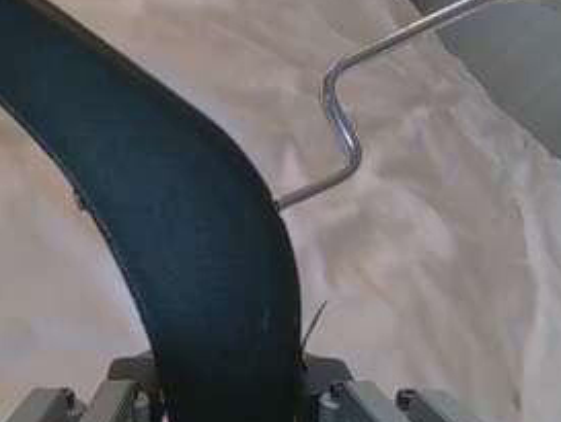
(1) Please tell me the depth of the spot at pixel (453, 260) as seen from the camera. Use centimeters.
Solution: It's 80.3 cm away.
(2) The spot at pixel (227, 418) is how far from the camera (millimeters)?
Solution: About 185 mm from the camera.
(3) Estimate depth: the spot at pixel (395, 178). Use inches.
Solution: 35.6 in, roughly.
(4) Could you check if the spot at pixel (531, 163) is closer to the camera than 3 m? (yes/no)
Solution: Yes.
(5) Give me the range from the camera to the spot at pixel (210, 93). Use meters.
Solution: That's 0.703 m.
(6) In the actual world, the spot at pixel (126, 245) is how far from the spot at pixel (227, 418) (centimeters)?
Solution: Looks like 4.8 cm.
